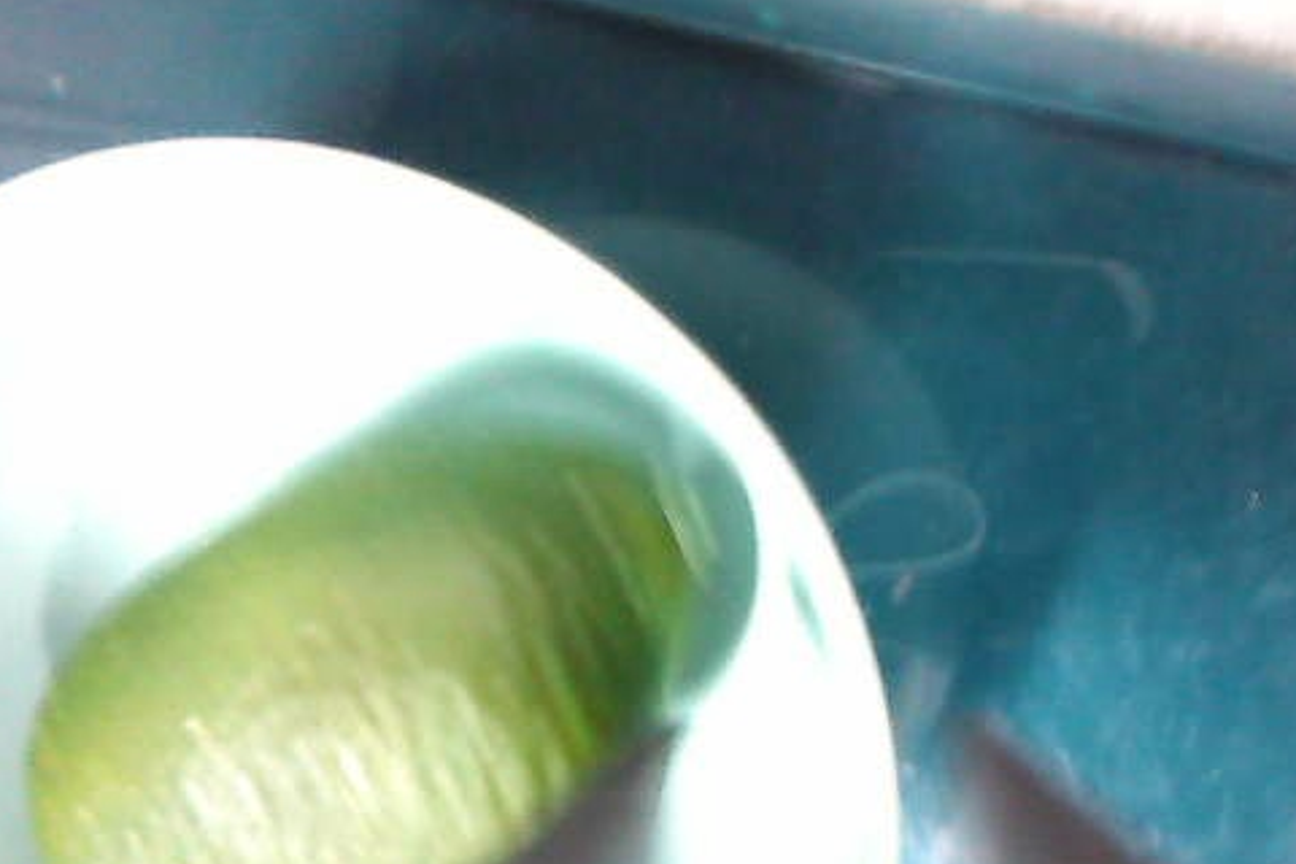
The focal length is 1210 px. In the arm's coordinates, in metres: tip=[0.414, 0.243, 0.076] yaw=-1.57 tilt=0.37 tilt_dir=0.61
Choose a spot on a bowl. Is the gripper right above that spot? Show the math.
Bowl: pixel (252, 276)
Going straight down, the gripper lands at: (822, 756)
Offset right in the picture ~ -0.058 m
Offset up in the picture ~ 0.047 m
Picture right, in the arm's axes = (cos(yaw), sin(yaw)) = (cos(-1.57), sin(-1.57)) = (0.001, -1.000)
Picture up, in the arm's axes = (-sin(yaw), cos(yaw)) = (1.000, 0.001)
Move = offset right * picture right + offset up * picture up = -0.058 * (0.001, -1.000) + 0.047 * (1.000, 0.001) = (0.047, 0.058) m
New position = tip + move = (0.414, 0.243) + (0.047, 0.058) = (0.461, 0.301) m
Length of the move = sqrt(0.047**2 + 0.058**2) = 0.075 m
Lined up (within 0.02 m)? 0.075 >= 0.02, so no
